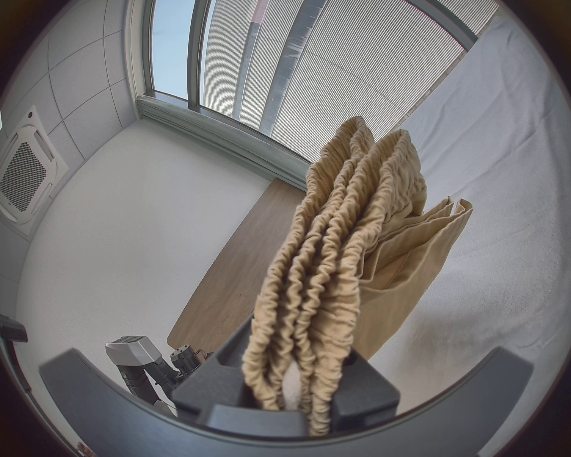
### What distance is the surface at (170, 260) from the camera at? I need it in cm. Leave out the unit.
89.0

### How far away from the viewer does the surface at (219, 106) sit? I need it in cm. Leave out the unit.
113.5

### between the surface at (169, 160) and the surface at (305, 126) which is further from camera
surface at (169, 160)

